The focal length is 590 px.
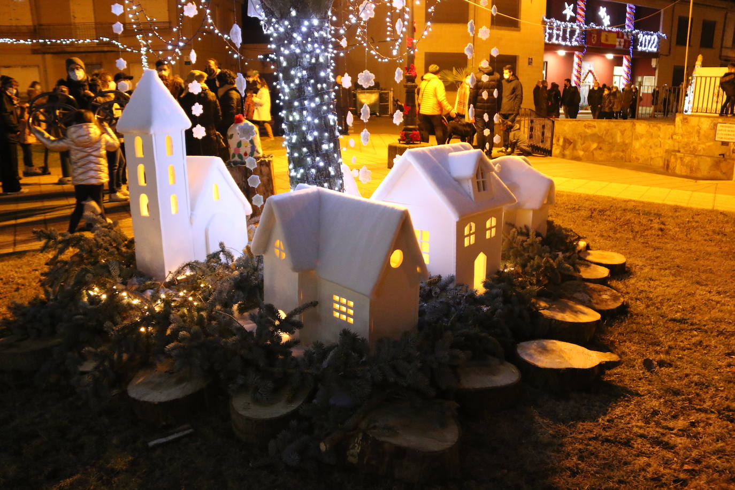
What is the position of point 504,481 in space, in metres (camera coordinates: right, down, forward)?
(0.75, 1.30, 3.27)

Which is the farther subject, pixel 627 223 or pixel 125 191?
pixel 125 191

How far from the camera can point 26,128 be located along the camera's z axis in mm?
11008

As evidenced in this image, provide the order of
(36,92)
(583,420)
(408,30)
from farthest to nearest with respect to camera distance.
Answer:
(408,30), (36,92), (583,420)

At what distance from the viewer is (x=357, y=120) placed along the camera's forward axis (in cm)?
2570

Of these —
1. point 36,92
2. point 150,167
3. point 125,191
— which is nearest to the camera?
point 150,167

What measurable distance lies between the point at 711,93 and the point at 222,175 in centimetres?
1241

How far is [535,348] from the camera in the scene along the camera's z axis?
431cm

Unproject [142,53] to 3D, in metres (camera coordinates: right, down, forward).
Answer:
(-3.10, -2.64, 8.18)

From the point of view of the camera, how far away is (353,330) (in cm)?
387

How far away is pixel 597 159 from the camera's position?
1524cm

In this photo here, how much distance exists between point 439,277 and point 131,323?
7.61ft

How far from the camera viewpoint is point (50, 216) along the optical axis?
28.4 feet

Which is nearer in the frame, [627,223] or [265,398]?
[265,398]

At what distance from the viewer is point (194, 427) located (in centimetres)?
378

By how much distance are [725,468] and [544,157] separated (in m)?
13.0

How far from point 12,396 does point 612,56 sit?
32.3m

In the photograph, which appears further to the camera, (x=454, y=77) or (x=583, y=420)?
(x=454, y=77)

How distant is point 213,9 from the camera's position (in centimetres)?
2903

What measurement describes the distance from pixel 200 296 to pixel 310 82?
242cm

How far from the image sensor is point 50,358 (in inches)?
171

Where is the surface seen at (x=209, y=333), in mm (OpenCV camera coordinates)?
(-1085, 610, 4090)

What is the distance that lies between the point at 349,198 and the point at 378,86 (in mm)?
24920
